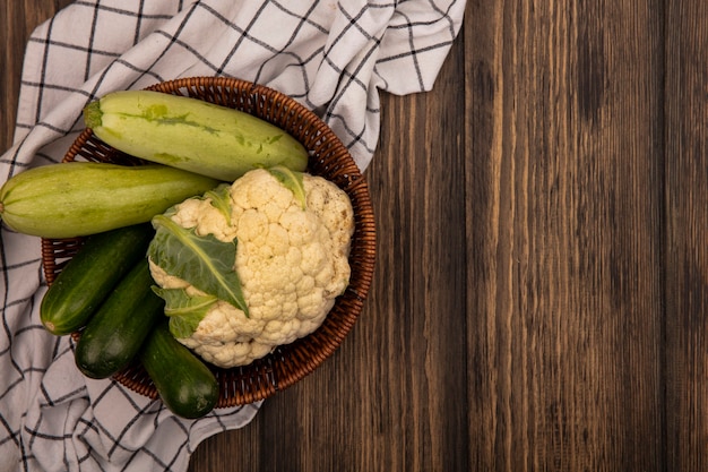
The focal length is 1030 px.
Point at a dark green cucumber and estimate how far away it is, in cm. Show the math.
Pixel: (120, 325)
Edge pixels: (87, 376), (149, 269)
Size in pixels = √((149 - 87)² + (376 - 269)²) = 124 px
Physical size ≈ 11.0 cm
Depth = focal length × physical size / size in pixels = 1030 × 11.0 / 124 = 91.4 cm
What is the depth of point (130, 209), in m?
0.923
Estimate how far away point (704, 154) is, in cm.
107.2
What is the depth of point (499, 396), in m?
1.075
